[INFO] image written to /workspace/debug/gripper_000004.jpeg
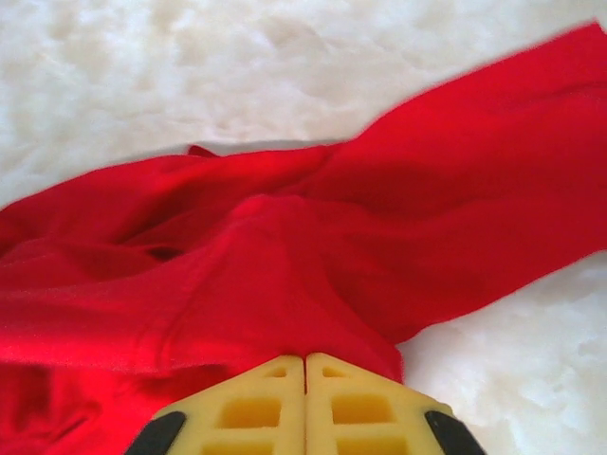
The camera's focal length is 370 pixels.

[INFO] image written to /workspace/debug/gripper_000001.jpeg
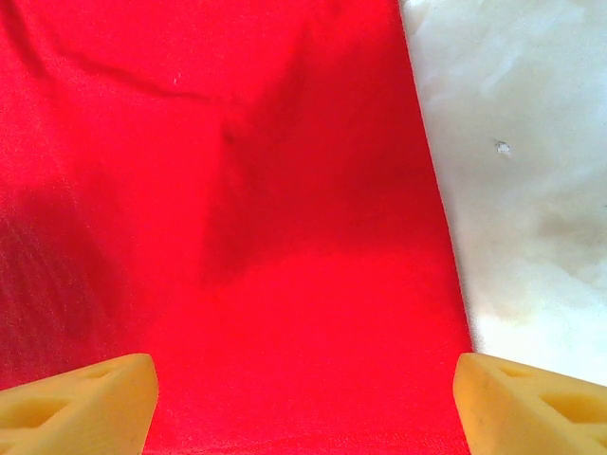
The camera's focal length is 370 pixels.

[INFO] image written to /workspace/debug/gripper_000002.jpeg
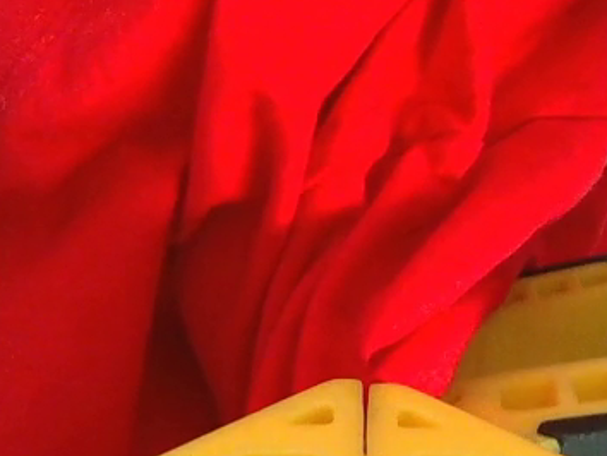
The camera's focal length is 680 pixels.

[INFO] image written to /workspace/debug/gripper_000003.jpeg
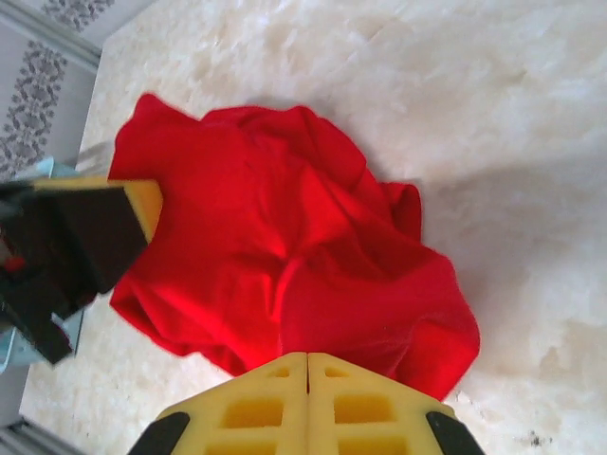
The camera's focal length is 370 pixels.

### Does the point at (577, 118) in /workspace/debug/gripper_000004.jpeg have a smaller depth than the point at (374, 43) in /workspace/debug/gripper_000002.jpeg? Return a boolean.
false

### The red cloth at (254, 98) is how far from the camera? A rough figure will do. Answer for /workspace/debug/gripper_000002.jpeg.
12 cm

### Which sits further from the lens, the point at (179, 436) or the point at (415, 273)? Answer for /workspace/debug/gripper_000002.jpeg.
the point at (179, 436)

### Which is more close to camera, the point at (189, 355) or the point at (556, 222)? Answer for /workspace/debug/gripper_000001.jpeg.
the point at (556, 222)

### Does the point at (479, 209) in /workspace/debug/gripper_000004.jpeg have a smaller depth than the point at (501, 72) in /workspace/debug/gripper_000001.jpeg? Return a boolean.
false

